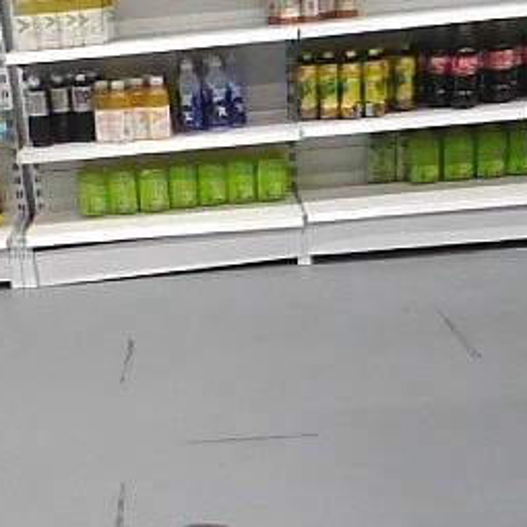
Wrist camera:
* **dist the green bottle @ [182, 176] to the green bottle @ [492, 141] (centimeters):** 100.7
